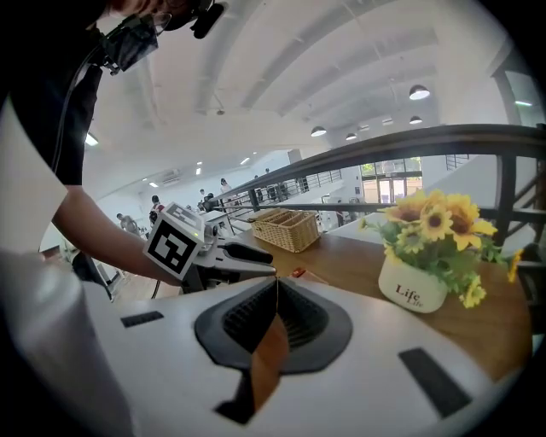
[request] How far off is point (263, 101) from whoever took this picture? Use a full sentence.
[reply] The estimated depth of point (263, 101) from the camera is 339.0cm.
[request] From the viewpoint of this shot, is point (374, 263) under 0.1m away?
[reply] no
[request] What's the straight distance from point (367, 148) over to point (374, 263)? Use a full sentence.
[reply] The segment joining point (367, 148) and point (374, 263) has a length of 33.9cm.
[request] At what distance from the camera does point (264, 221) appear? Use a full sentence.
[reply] Point (264, 221) appears at a camera distance of 48.1cm.
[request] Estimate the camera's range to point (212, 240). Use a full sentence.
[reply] In this image, the depth of point (212, 240) is roughly 19.3cm.
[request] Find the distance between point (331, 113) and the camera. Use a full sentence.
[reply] Relative to the camera, point (331, 113) sits at a depth of 432.6cm.
